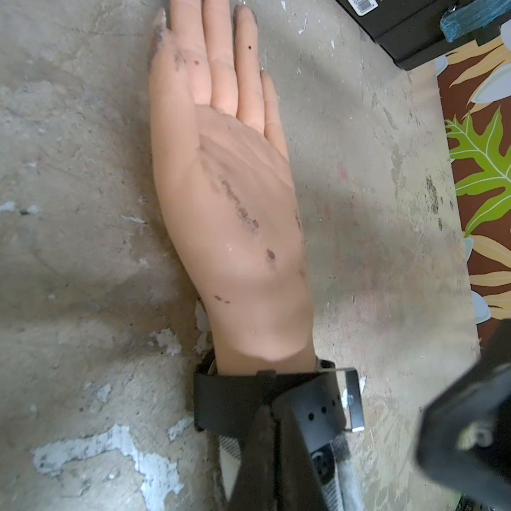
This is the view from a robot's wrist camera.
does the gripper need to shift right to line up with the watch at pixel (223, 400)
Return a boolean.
False
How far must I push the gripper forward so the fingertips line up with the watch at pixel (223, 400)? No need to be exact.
2cm.
